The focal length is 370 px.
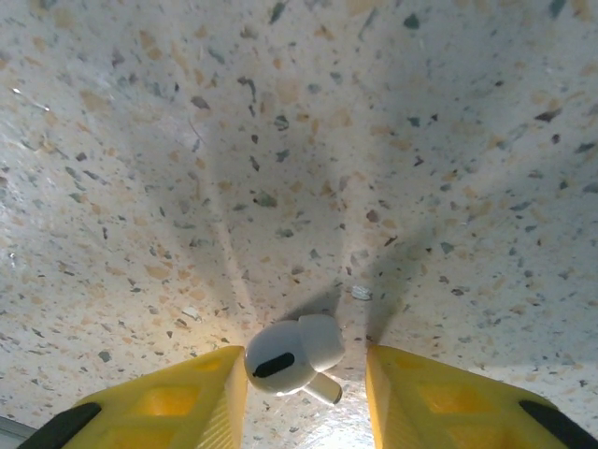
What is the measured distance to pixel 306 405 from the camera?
4.25 inches

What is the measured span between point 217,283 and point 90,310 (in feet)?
0.121

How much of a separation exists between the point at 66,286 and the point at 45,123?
4.2 cm

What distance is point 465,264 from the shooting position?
0.074 meters

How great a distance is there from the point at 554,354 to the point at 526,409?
0.035 metres

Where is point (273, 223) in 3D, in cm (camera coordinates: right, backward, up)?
(-0.5, -7.3, 0.1)

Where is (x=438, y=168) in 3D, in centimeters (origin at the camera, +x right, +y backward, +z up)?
(2.4, -6.3, 1.0)

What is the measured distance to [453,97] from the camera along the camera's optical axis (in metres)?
0.056

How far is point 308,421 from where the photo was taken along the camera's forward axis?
0.113 meters

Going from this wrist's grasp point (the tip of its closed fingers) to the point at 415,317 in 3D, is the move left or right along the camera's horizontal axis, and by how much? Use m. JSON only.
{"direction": "right", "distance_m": 0.025}

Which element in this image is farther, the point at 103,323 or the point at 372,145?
the point at 103,323

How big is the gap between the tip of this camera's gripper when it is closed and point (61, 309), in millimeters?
64

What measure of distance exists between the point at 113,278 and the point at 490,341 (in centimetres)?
9.0

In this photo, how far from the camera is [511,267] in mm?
74

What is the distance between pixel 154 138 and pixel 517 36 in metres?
0.059

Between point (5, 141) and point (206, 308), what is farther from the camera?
point (206, 308)

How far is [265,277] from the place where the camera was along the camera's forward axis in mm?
81

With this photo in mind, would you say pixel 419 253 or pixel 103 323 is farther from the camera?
pixel 103 323

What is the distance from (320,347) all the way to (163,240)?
0.136 feet

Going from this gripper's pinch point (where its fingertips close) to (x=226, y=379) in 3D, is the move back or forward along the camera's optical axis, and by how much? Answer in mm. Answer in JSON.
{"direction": "back", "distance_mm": 21}

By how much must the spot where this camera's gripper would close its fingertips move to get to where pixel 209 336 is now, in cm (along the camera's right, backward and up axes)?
(-2.5, -0.1, 0.7)

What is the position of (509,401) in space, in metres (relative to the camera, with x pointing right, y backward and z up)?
(0.036, -0.062, -0.030)

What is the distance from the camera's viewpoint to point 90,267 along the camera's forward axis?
84 millimetres

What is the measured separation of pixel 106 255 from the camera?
81 millimetres

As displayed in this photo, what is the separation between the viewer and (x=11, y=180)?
72 mm
